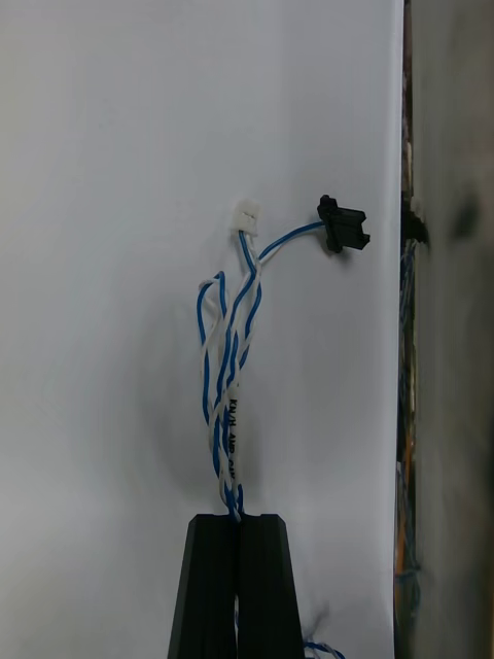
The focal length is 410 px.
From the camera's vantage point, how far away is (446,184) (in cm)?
8.8

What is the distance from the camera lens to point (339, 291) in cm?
10.5

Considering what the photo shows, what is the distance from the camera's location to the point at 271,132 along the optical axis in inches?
3.82

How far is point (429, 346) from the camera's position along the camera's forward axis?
0.100m

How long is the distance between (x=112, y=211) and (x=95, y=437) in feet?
0.201

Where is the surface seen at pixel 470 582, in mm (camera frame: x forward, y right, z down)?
(97, 56, 61)

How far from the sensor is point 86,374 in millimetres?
110

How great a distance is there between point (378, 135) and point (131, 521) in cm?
12.4

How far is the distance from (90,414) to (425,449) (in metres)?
0.090

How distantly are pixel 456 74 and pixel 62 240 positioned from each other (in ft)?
0.314

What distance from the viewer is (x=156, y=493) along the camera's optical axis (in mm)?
116

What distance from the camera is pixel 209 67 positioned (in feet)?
0.310

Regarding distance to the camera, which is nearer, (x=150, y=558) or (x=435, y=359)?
(x=435, y=359)

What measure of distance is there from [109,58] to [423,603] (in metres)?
0.165

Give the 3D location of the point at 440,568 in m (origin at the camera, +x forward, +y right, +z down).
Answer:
(0.106, 0.054, 0.063)

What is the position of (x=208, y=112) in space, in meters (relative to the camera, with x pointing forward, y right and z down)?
(0.096, -0.007, -0.052)

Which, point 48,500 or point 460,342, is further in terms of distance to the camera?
point 48,500

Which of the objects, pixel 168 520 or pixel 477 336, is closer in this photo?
pixel 477 336

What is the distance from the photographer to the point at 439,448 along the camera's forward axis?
10.1 centimetres

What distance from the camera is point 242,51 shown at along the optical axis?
0.094 metres

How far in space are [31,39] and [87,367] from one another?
0.261 ft
